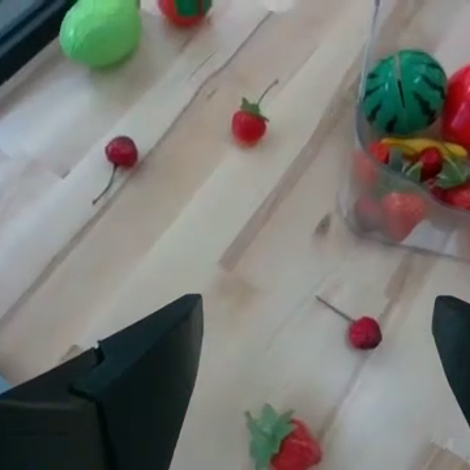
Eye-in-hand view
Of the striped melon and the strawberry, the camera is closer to the strawberry.
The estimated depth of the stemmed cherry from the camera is 27 cm.
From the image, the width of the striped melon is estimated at 5 cm.
